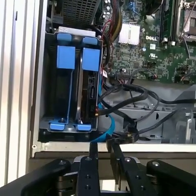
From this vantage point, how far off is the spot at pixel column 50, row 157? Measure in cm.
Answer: That's 17.1 cm.
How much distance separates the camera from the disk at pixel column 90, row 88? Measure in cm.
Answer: The disk at pixel column 90, row 88 sits about 19.8 cm away.
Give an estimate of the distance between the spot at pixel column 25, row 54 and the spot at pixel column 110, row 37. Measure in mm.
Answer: Straight line: 177 mm.
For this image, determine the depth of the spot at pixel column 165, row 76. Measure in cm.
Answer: Approximately 36.9 cm.
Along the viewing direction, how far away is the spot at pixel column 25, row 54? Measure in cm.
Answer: Looks like 32.5 cm.
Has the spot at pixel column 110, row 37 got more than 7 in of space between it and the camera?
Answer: yes
